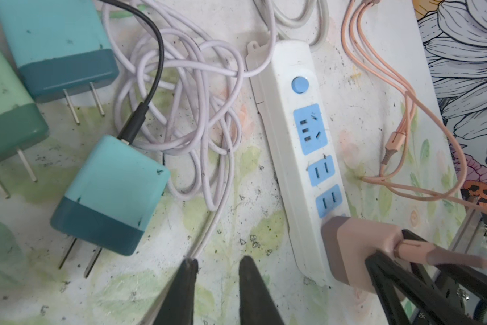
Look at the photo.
Operator: Turn the picture a quarter turn counterclockwise: would the teal charger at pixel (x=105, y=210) be above or below the white power strip?
Robot: Below.
Operator: Suppose both were swapped for identical balls at the same spots. Which ball would appear tinier, the teal charger or the white power strip?
Robot: The white power strip.
Operator: If the image were mirrored left to right before planning, on which side, left or right, would the teal charger appear?
Robot: Right.
